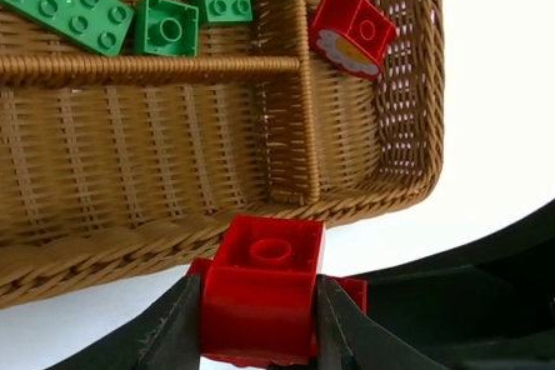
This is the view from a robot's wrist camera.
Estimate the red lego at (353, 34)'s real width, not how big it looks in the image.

55 mm

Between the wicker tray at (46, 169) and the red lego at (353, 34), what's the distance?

214 mm

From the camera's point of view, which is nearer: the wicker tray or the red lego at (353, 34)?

The wicker tray

